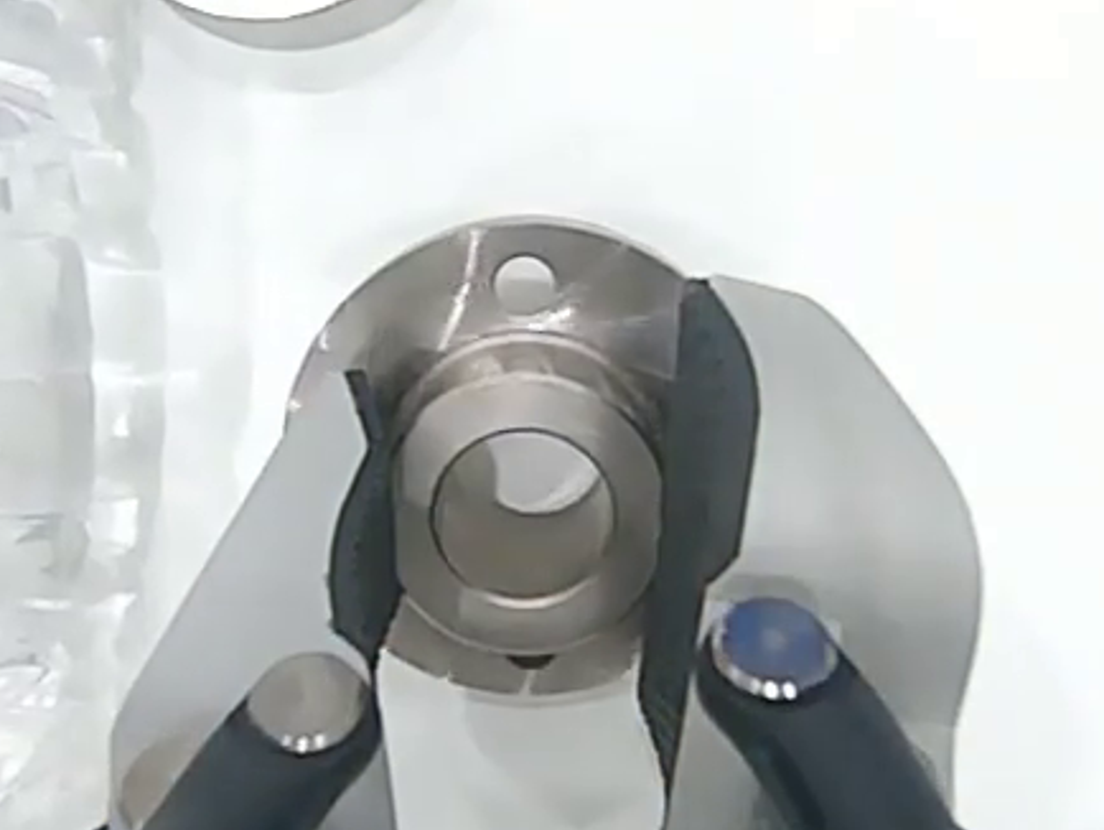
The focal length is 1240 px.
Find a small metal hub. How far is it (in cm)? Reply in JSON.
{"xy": [515, 355], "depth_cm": 12.6}
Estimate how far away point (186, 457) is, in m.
0.158
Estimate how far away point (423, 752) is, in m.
0.156
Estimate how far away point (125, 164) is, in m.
0.153
